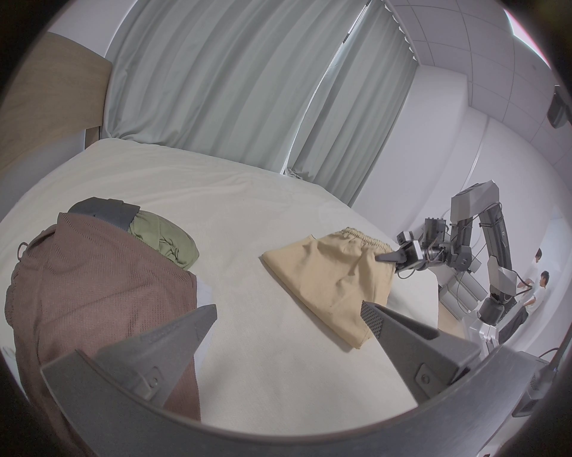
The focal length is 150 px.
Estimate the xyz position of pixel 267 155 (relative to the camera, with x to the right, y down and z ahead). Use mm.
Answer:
(-154, -629, 1243)

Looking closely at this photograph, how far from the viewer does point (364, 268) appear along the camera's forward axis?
0.990 feet

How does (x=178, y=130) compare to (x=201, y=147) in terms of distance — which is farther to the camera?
(x=201, y=147)

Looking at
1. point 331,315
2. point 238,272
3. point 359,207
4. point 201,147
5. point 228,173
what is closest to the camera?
point 331,315

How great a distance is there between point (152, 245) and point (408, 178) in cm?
247.8

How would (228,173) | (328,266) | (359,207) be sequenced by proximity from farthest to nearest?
(359,207) → (228,173) → (328,266)

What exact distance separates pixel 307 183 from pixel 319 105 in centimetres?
74.1

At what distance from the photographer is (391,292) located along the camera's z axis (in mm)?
416

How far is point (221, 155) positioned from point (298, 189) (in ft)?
2.097

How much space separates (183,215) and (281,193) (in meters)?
0.544

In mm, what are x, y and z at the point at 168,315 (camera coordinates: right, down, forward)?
(-127, 94, 128)

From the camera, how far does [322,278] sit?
1.000 ft

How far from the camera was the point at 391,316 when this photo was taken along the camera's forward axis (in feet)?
0.213

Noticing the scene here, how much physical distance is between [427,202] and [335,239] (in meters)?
2.269

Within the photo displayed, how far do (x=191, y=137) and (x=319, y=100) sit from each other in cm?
107.2

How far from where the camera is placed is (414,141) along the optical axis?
1.532 meters

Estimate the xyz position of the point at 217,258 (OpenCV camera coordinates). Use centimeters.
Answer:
(-13.0, 5.8, 27.7)

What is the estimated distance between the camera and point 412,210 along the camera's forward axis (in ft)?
5.687

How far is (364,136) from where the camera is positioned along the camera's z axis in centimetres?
159.8

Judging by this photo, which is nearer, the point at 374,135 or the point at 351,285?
the point at 351,285

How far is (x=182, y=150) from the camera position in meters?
0.849

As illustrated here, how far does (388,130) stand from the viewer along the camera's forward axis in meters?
1.680
